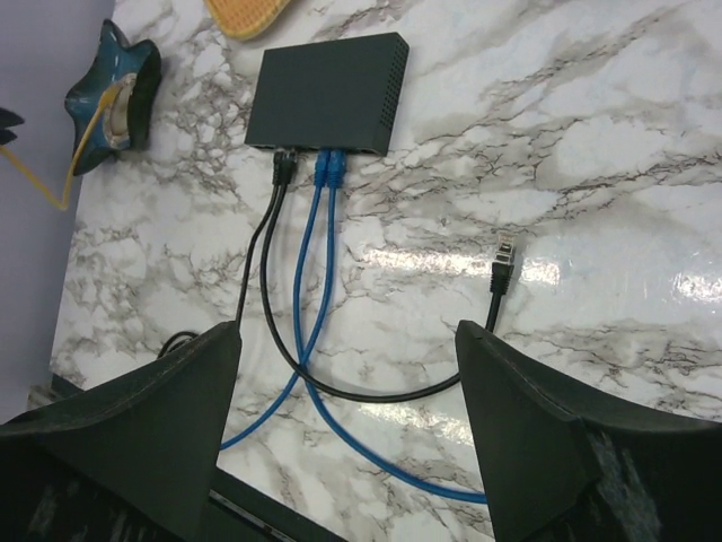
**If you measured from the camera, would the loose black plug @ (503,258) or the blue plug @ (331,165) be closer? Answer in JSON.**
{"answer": "loose black plug"}

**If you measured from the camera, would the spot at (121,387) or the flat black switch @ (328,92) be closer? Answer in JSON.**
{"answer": "spot at (121,387)"}

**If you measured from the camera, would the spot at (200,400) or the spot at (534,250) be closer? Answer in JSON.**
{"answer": "spot at (200,400)"}

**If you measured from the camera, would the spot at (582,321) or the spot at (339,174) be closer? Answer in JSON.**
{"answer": "spot at (582,321)"}

